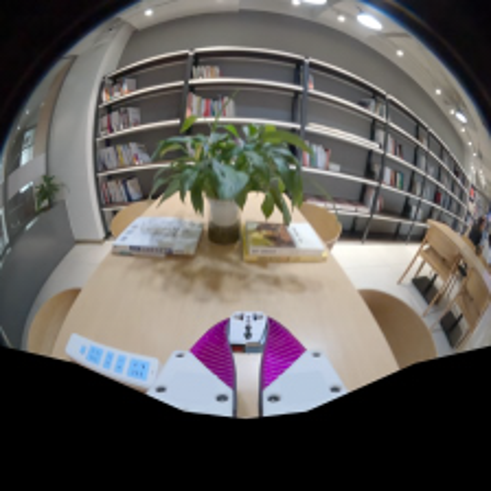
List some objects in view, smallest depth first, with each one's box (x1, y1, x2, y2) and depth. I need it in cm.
white power strip: [147, 351, 237, 416]; 6.9 cm
white power strip: [261, 351, 346, 416]; 7.0 cm
wooden table: [53, 197, 397, 416]; 33.2 cm
book: [112, 217, 204, 256]; 49.9 cm
book: [243, 221, 327, 261]; 50.3 cm
wooden chair: [112, 199, 153, 239]; 78.7 cm
wooden chair: [300, 204, 342, 250]; 90.2 cm
book: [125, 178, 142, 202]; 174.8 cm

